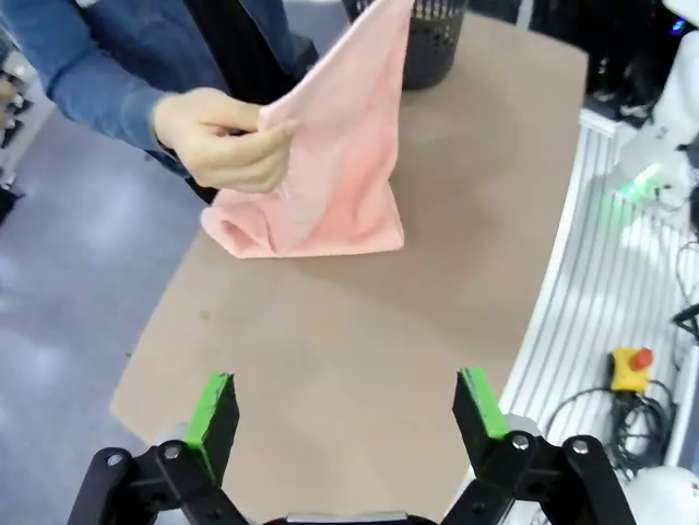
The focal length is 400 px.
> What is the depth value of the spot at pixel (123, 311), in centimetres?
169 centimetres
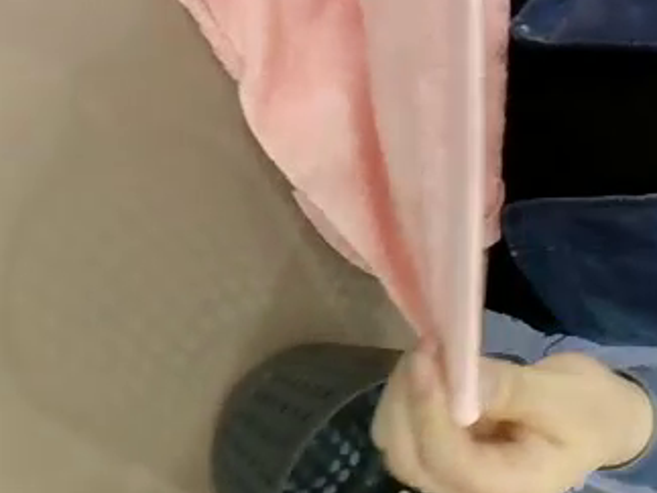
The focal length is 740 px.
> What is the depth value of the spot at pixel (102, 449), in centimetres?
58 centimetres
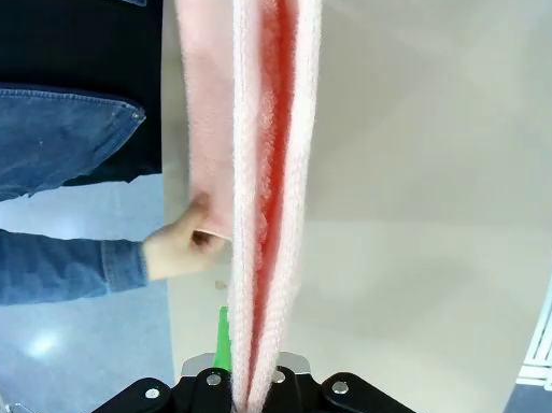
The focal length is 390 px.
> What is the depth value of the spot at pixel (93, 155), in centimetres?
48 centimetres
